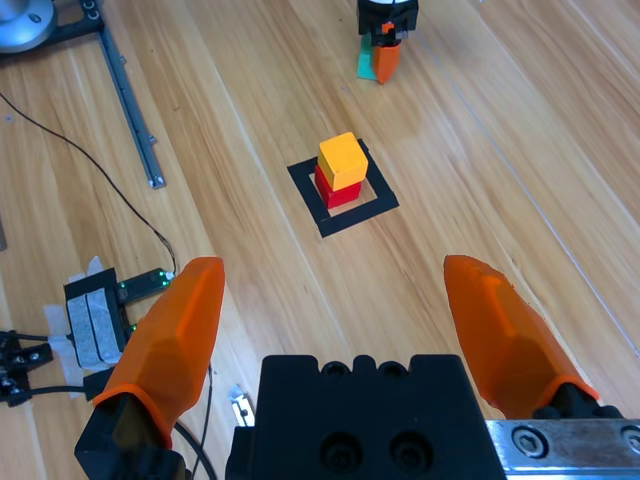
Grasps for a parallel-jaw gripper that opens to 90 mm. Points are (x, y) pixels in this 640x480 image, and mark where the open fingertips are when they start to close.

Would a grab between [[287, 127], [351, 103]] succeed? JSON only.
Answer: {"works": false, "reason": "misses"}

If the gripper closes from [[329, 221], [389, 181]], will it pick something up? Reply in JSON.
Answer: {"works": false, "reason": "misses"}

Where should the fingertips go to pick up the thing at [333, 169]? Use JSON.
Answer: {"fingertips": [[304, 166], [377, 175]]}

